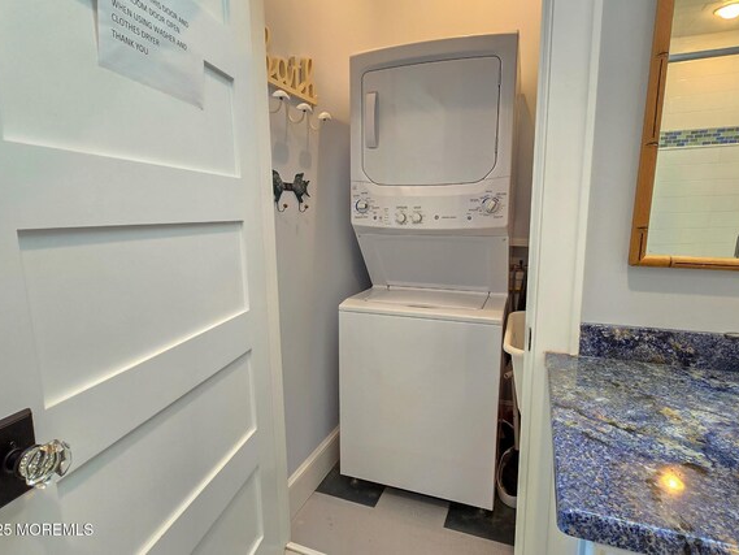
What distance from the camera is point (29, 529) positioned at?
583 millimetres

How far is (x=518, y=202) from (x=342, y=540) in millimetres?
1849

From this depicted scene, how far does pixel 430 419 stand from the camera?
1.74 meters

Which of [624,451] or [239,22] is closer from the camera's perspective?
[624,451]

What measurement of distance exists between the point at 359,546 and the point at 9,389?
151 centimetres

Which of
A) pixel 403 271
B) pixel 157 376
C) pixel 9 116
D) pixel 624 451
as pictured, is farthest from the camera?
pixel 403 271

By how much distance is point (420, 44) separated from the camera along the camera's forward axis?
1.64m

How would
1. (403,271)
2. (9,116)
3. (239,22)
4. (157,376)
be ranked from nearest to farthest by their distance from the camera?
1. (9,116)
2. (157,376)
3. (239,22)
4. (403,271)

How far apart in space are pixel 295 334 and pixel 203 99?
107cm

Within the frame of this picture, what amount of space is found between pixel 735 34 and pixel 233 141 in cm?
118

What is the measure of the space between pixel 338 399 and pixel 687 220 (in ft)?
5.89

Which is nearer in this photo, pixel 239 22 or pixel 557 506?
pixel 557 506

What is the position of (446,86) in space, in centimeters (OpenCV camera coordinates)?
(32, -79, 165)

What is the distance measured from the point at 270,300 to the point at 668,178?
3.68 ft

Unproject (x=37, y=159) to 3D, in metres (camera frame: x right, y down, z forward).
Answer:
(-0.46, -0.17, 0.57)

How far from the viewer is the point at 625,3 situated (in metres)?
0.89

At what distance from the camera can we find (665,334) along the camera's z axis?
3.14 feet

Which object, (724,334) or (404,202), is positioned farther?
(404,202)

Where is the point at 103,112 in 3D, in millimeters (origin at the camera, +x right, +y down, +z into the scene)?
(-441, -274, 674)

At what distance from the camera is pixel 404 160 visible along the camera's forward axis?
1765 mm

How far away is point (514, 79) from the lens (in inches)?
61.4

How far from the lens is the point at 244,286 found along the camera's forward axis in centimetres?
112

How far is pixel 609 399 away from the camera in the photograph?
81cm
